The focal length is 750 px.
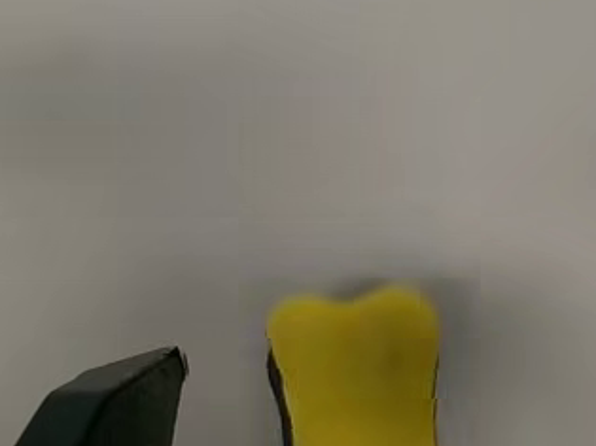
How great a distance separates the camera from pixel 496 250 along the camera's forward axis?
164mm

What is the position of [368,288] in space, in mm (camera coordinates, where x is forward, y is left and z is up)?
(162, -15, -14)

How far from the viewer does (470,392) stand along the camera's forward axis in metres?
0.156

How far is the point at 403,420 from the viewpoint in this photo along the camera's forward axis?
140 millimetres

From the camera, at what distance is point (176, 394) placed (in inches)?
4.02

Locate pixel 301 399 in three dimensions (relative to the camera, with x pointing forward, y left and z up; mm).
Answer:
(142, -1, -34)

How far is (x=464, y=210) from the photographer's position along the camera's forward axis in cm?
16.7

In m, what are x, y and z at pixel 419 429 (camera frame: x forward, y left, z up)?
(0.141, -0.024, -0.040)

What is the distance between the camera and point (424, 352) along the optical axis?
145 millimetres

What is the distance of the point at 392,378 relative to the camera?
142mm

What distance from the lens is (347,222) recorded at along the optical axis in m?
0.166

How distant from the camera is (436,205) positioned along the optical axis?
0.167m

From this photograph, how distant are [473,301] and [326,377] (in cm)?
4.0
